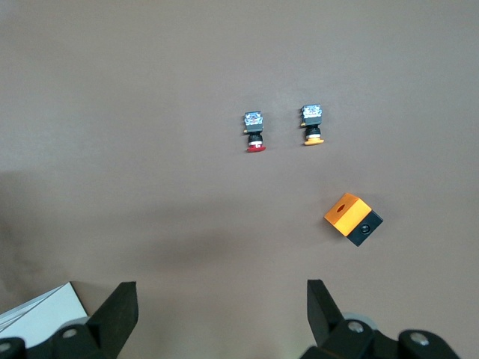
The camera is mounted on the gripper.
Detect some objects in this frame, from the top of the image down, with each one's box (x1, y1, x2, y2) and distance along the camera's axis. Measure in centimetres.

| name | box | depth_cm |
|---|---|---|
| orange and black block | [324, 193, 382, 246] | 54.4 |
| yellow push button switch | [324, 193, 372, 236] | 54.4 |

